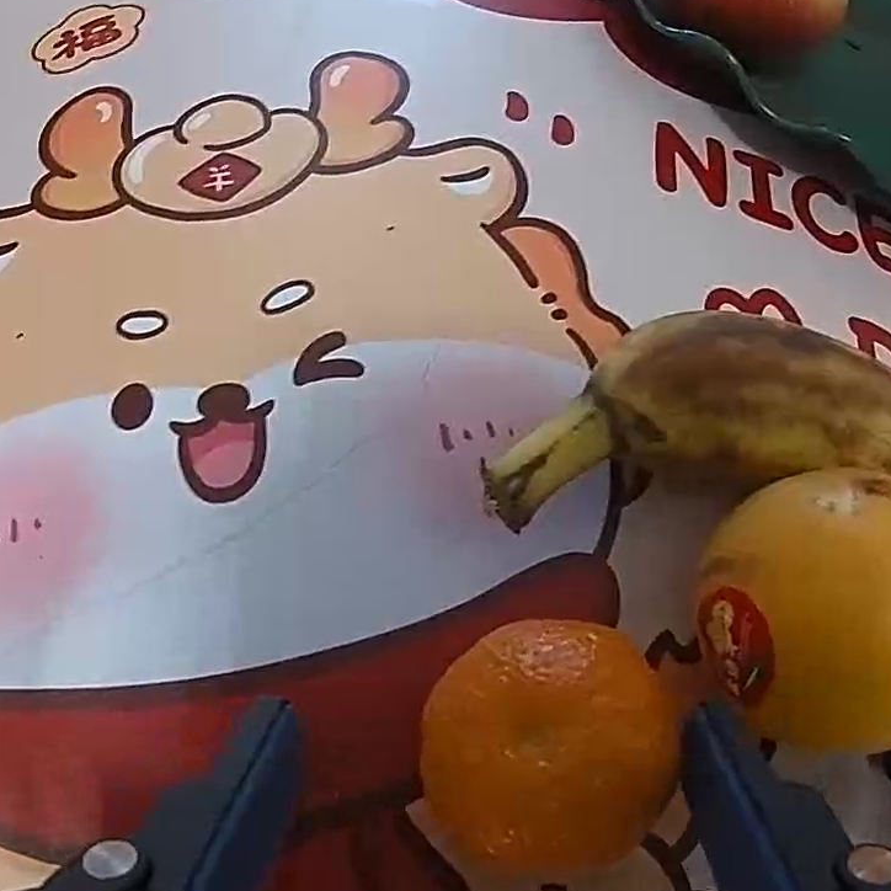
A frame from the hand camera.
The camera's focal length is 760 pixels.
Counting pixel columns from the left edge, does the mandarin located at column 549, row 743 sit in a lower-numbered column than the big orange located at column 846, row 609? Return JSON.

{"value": "yes"}

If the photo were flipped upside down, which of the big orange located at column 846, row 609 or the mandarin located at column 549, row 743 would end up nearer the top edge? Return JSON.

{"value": "the mandarin"}

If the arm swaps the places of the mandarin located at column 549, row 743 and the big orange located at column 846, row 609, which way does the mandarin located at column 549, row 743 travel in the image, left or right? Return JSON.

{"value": "right"}

